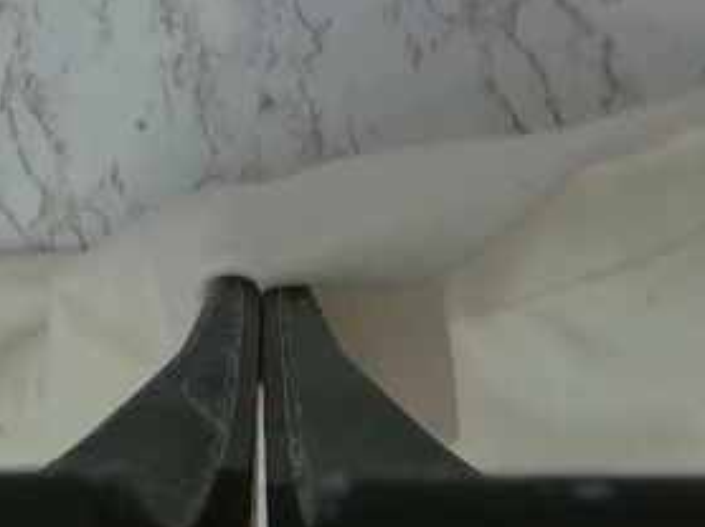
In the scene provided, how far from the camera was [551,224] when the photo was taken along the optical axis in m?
0.232

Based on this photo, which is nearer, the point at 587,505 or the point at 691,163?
the point at 587,505

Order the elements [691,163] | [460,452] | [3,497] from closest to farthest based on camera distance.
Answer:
[3,497]
[691,163]
[460,452]

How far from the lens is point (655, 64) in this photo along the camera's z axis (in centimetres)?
23.2

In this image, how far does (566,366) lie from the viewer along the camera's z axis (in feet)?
0.789

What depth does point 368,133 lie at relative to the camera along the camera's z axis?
25.1 cm

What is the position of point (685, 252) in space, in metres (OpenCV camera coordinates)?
(0.074, -0.003, 0.229)

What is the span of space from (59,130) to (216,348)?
184mm

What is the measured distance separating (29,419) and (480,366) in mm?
127

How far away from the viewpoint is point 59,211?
27.8cm

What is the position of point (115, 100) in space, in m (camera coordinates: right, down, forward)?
(-0.066, -0.045, 0.269)

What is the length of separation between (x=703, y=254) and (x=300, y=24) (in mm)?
112

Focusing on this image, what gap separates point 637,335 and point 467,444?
0.159ft

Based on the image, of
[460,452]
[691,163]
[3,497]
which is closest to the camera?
[3,497]

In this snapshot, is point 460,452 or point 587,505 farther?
point 460,452

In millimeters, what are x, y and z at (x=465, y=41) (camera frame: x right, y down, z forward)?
(28, -55, 242)

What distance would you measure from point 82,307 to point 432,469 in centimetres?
20.6

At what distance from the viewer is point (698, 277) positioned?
229 millimetres

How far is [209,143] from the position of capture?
0.263 m

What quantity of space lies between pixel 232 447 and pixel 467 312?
0.163 meters

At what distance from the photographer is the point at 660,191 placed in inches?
8.84

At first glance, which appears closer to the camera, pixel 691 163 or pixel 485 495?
pixel 485 495

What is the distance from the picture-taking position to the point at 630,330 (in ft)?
0.772
